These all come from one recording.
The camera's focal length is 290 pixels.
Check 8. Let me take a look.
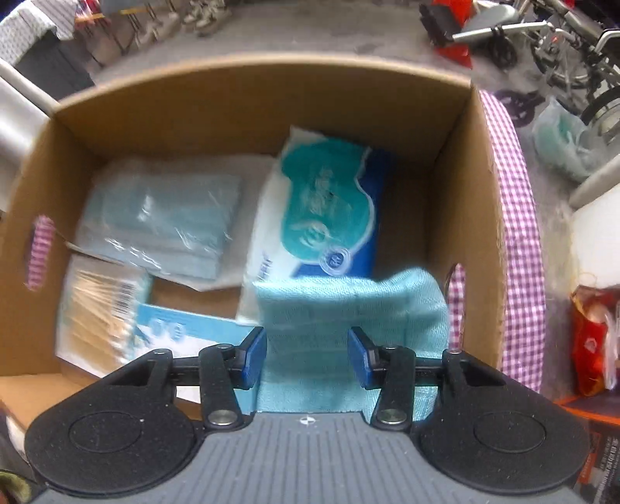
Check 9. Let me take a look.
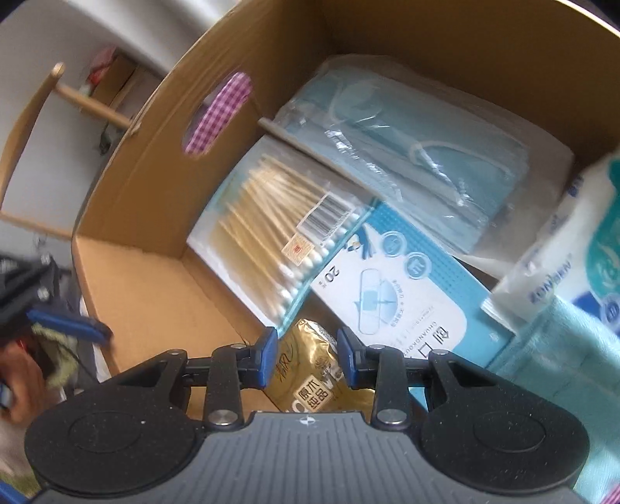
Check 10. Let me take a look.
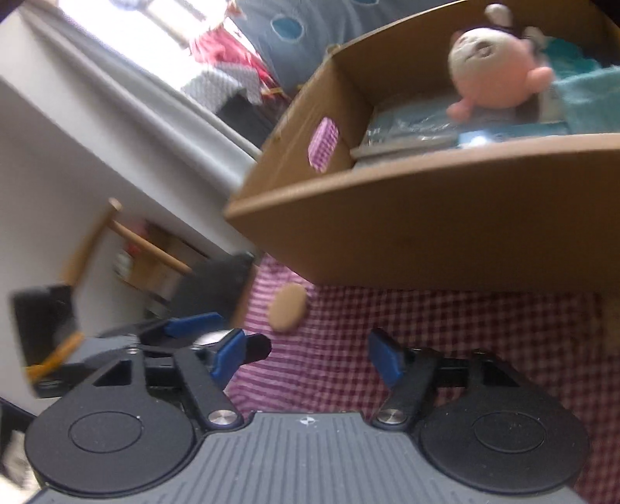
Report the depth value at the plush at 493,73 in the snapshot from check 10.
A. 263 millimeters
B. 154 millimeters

B. 154 millimeters

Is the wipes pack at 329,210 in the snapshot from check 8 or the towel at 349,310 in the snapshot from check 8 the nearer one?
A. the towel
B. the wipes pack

A. the towel

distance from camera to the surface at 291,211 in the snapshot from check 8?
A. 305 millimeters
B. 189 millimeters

B. 189 millimeters

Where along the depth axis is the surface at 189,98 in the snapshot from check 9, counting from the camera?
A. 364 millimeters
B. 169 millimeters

B. 169 millimeters

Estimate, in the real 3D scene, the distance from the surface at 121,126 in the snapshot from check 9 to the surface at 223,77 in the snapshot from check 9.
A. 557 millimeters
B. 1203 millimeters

A. 557 millimeters

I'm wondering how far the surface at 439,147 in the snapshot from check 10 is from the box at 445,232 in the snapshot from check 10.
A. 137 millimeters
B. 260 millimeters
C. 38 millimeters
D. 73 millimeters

A. 137 millimeters

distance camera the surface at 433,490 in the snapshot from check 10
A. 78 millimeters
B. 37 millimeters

B. 37 millimeters

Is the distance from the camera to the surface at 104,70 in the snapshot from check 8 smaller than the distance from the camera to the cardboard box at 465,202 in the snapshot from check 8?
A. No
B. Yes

A. No

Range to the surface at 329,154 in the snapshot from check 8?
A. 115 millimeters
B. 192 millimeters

B. 192 millimeters

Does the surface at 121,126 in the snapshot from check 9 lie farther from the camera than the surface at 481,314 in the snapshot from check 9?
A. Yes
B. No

A. Yes

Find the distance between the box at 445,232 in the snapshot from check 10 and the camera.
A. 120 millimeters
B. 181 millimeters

A. 120 millimeters

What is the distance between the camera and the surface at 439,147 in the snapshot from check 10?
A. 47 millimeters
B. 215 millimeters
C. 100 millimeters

B. 215 millimeters

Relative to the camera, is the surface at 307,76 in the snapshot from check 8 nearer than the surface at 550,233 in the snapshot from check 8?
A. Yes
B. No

A. Yes

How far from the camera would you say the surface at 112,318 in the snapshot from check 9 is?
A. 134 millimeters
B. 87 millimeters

A. 134 millimeters

